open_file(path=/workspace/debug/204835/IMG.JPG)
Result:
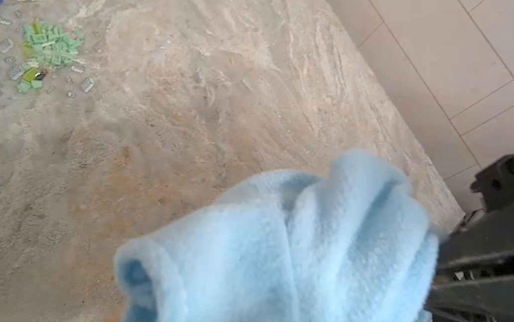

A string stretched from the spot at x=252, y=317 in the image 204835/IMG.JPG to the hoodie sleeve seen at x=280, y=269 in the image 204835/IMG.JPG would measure 1.6 centimetres.
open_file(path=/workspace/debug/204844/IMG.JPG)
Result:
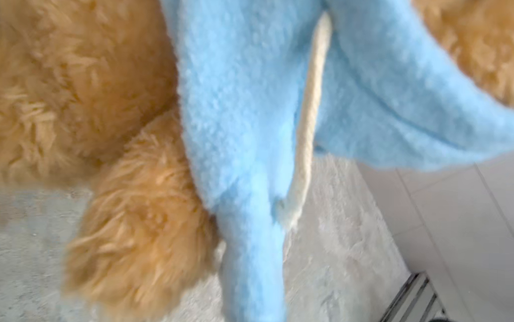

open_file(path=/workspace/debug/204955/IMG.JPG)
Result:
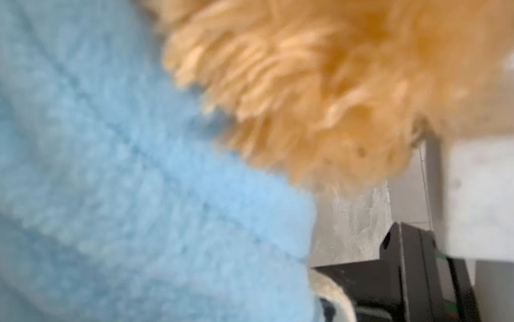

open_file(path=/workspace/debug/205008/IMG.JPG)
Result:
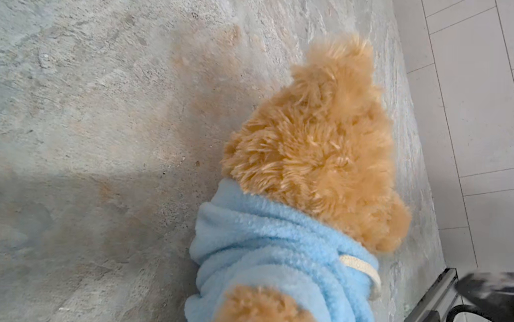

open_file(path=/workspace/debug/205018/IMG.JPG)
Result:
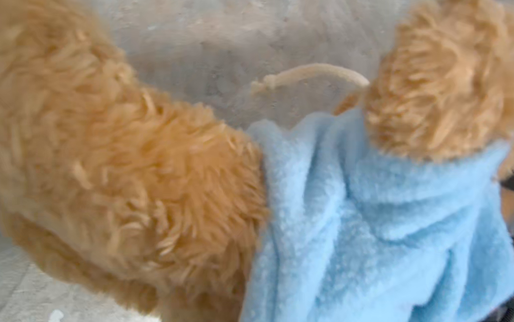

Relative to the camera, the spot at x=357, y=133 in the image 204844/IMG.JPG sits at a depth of 8.4 centimetres.
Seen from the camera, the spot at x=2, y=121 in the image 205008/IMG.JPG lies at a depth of 14.7 centimetres.
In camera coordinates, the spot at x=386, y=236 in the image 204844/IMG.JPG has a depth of 62.9 centimetres.
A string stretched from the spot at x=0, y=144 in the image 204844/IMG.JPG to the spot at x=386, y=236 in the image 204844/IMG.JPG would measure 63.7 centimetres.
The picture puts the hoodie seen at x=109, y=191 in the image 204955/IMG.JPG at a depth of 5.2 centimetres.
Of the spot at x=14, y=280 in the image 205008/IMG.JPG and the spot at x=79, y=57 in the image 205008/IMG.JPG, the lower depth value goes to the spot at x=14, y=280 in the image 205008/IMG.JPG.
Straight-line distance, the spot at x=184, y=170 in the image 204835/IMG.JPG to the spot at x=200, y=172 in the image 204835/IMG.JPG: 2.1 centimetres.
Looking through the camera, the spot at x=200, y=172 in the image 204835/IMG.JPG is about 39.5 centimetres away.
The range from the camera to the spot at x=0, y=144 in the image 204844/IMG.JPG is 9.3 centimetres.
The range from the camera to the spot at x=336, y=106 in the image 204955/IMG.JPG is 5.2 centimetres.
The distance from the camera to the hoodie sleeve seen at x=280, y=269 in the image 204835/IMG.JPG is 11.0 centimetres.
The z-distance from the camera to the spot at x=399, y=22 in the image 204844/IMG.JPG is 6.2 centimetres.
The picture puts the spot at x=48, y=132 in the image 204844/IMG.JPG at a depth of 9.5 centimetres.
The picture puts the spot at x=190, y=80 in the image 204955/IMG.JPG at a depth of 4.9 centimetres.
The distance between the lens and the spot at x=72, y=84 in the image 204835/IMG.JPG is 36.0 centimetres.
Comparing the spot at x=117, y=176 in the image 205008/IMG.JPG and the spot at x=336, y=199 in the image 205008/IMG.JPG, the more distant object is the spot at x=117, y=176 in the image 205008/IMG.JPG.
